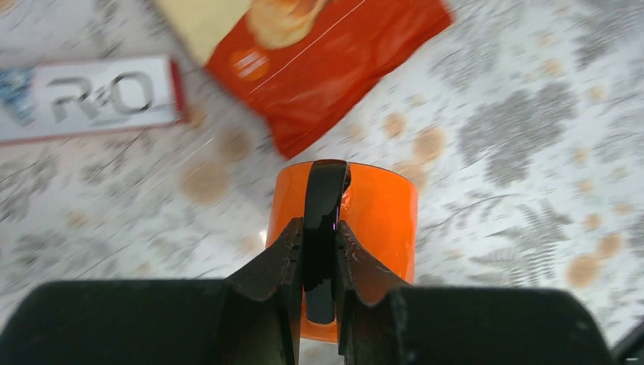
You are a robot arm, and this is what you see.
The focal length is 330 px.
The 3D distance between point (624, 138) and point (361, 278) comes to sixteen inches.
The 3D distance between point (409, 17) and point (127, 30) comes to nine inches.
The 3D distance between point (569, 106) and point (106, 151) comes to seventeen inches.
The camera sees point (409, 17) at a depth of ten inches.
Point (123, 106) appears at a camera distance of nine inches.
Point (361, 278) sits three inches from the camera.
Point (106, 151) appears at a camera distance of ten inches.
